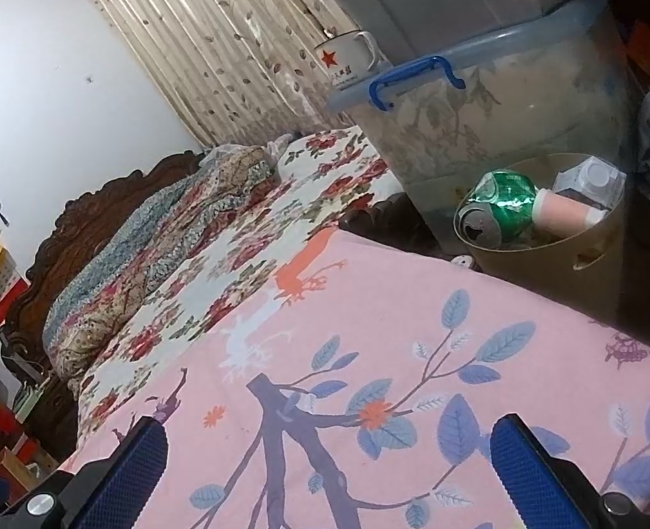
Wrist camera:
Between the matt beige plastic bin at (587, 255) and the spot at pixel (208, 376), the one lying at greater depth is the spot at pixel (208, 376).
Between the shiny green metal can at (503, 203) and the spot at pixel (193, 215), the one lying at greater depth is the spot at pixel (193, 215).
Between the spot at pixel (84, 106) and the smooth pink cup at (567, 209), the one lying at greater depth is the spot at pixel (84, 106).
Between the spot at pixel (276, 509) and the spot at pixel (174, 520), the one lying at greater depth is the spot at pixel (174, 520).
Between the spot at pixel (63, 499) and the spot at pixel (187, 160), the one lying at greater depth is the spot at pixel (187, 160).
